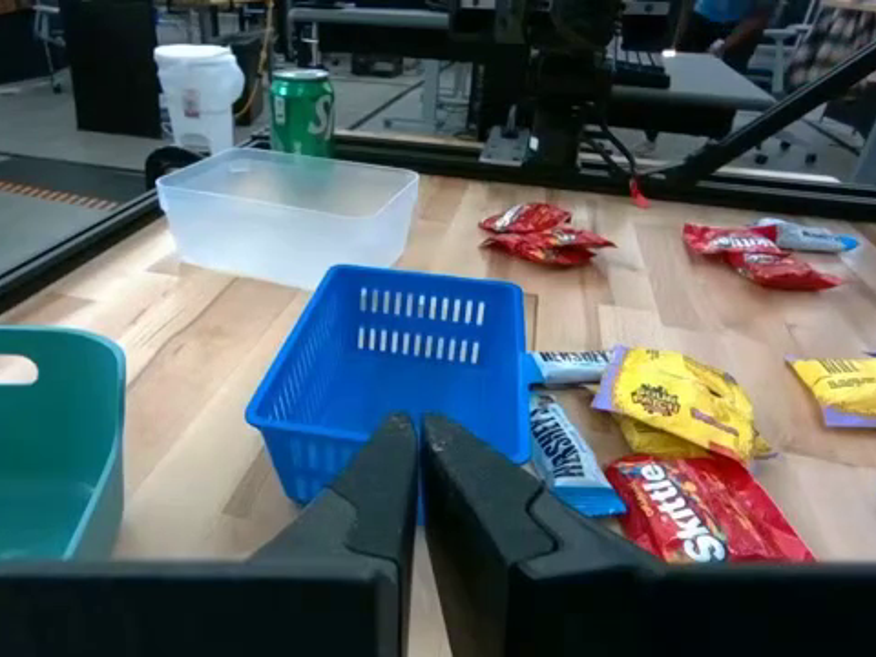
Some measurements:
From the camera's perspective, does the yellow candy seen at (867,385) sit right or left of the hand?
right

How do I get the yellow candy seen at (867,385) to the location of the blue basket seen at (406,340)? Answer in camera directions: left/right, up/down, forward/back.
0.258 m left, 0.025 m up and 0.034 m forward

